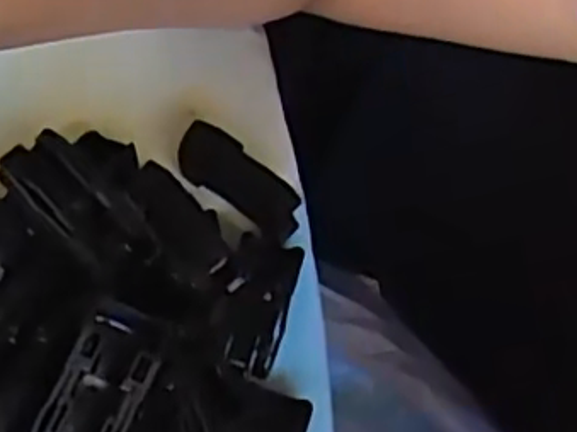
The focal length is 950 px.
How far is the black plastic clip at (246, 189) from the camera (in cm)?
30.7
